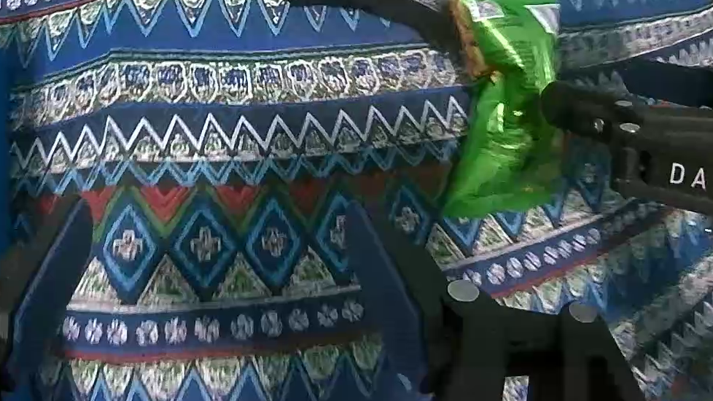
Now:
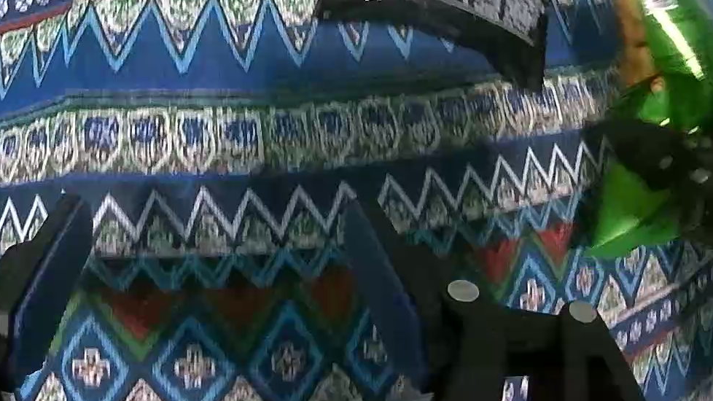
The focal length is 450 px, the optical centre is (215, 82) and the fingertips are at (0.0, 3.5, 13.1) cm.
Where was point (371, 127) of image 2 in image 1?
[328, 77]
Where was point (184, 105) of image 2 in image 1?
[195, 59]
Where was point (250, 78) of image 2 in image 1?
[241, 42]
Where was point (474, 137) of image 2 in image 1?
[406, 86]
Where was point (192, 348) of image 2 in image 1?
[204, 229]
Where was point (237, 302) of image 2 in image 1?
[235, 196]
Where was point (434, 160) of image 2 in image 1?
[375, 100]
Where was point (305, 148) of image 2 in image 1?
[281, 89]
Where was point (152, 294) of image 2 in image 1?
[174, 187]
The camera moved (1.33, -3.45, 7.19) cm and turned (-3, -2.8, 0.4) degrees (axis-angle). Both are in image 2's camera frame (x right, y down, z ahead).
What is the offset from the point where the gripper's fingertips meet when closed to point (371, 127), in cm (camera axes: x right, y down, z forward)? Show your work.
Same point in image 1: (328, 77)
Lens distortion: small
With the camera's turn undone = (328, 77) rotated by (3, 2.8, -0.4) degrees = (352, 52)
Disparity in y = 52 - 127 = -75 px
Pixels from centre = 52 - 82 = -30 px
Depth = (focal length × move down - pixels from centre × move ahead) / disparity = (450 × (-3.45) - (-30) × 7.19) / (-75) = (-1552.5 - (-215.7)) / (-75) = -1336.8 / (-75) = 17.8 cm
Right of the camera ≈ 6.5 cm
Down from the camera ≈ 1.9 cm
From the fingertips = (right, down, depth) - fingertips = (6.5, 1.9, 17.8) - (0.0, 3.5, 13.1) = (6.5, -1.6, 4.7) cm
Is that point where the fingertips would close? no
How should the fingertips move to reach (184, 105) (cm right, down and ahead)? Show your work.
Same point in image 1: (195, 59)
Lens distortion: small
With the camera's turn undone = (195, 59) rotated by (3, 2.8, -0.4) degrees = (217, 35)
Disparity in y = 35 - 105 = -70 px
Pixels from centre = 35 - 82 = -47 px
Depth = (focal length × move down - pixels from centre × move ahead) / disparity = (450 × (-3.45) - (-47) × 7.19) / (-70) = (-1552.5 - (-337.93)) / (-70) = -1214.57 / (-70) = 17.4 cm
Right of the camera = (x - centre x) × depth / focal length = (184 - 215) × 17.4 / 450 = -1.2 cm
Down from the camera = (y - centre y) × depth / focal length = (105 - 82) × 17.4 / 450 = 0.9 cm
From the fingertips = (right, down, depth) - fingertips = (-1.2, 0.9, 17.4) - (0.0, 3.5, 13.1) = (-1.2, -2.6, 4.3) cm
Is that point where the fingertips would close? no
